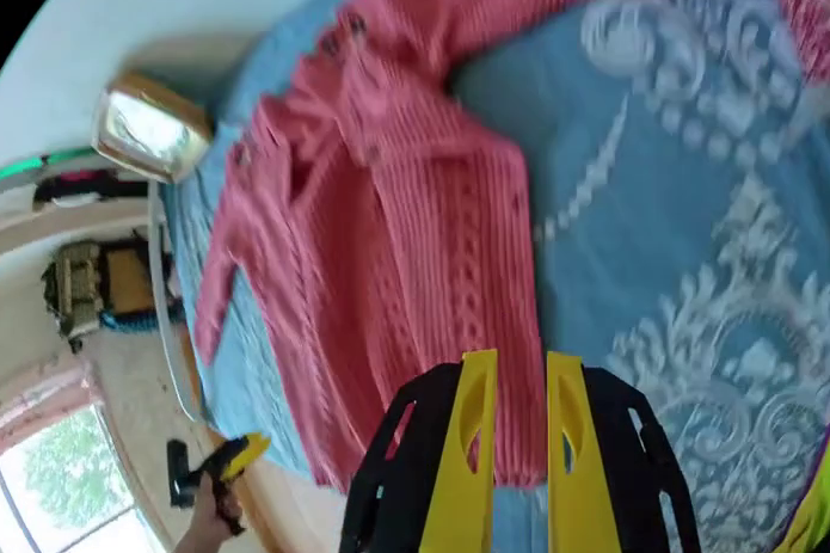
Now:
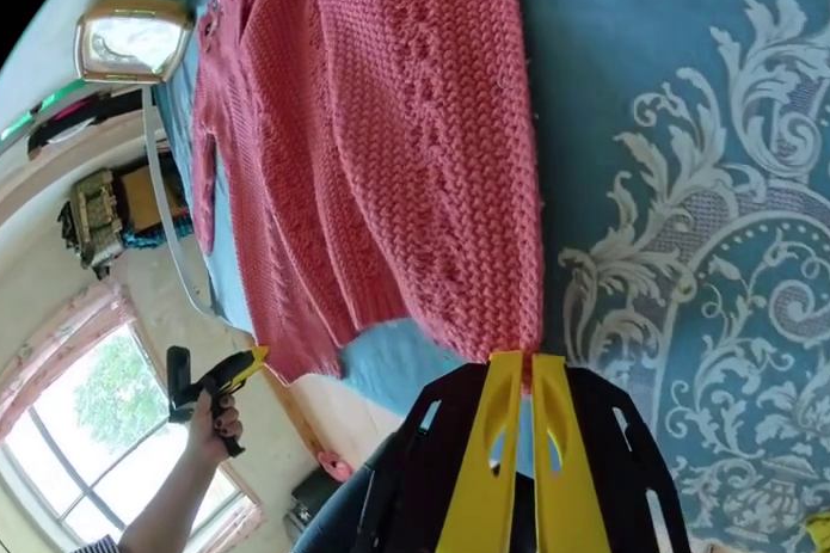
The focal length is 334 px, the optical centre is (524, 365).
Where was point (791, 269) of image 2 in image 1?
[705, 423]
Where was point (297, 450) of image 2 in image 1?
out of view
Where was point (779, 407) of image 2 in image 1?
[710, 497]
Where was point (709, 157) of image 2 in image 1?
[655, 371]
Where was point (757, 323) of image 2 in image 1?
[688, 454]
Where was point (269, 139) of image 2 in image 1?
[325, 305]
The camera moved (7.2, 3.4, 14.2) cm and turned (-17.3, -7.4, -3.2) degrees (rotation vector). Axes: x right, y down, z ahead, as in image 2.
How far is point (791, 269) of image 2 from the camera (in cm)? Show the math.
Match in image 1: (705, 423)
Lens distortion: too large to triangulate
Estimated depth ≈ 15.0 cm
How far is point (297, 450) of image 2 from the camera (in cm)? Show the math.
Match in image 1: out of view, so can't triangulate
Estimated depth ≈ 356.4 cm
